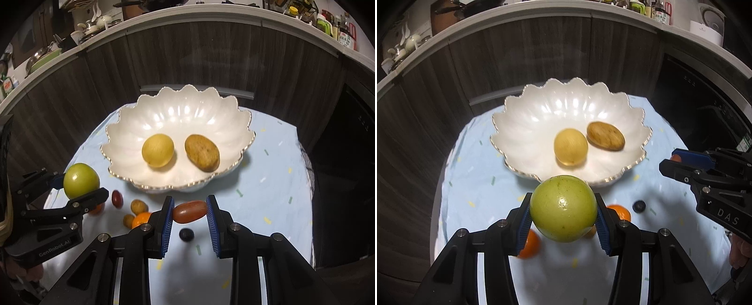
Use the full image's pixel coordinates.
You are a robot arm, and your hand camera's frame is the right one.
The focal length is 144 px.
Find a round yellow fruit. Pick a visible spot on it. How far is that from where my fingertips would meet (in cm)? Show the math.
Where the fingertips would meet: at (562, 197), depth ≈ 13.1 cm
Round yellow fruit: at (571, 146), depth ≈ 20.7 cm
Forward = object depth - fingertip depth = 20.7 - 13.1 = 7.6 cm
Right of the fingertips ≈ 1.3 cm
Down from the fingertips ≈ -5.4 cm
Total distance = √(forward² + right² + down²) = √(7.6² + 1.3² + (-5.4)²) = 9.4 cm
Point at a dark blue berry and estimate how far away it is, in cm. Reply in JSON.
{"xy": [639, 206], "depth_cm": 19.1}
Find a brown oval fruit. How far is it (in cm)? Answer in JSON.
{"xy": [605, 135], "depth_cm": 24.1}
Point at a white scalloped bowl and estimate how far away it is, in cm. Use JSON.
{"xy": [611, 110], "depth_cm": 30.0}
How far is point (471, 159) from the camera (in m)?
0.26
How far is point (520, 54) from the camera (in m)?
0.45
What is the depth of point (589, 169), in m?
0.24
